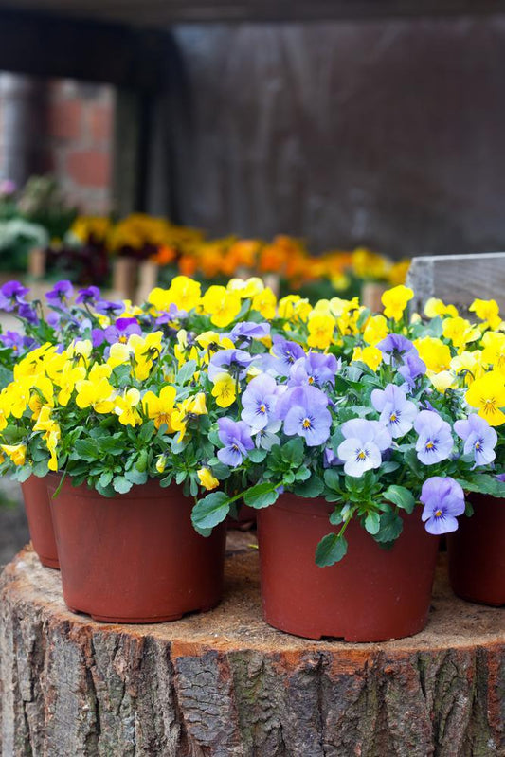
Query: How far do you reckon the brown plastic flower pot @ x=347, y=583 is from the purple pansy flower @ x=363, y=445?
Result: 12 cm.
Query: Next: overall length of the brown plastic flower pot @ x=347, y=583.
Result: 13 cm.
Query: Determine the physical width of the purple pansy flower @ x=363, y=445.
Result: 4 cm.
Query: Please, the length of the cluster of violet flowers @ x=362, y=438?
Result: 20 cm.
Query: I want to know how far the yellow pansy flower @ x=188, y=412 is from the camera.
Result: 116 cm.
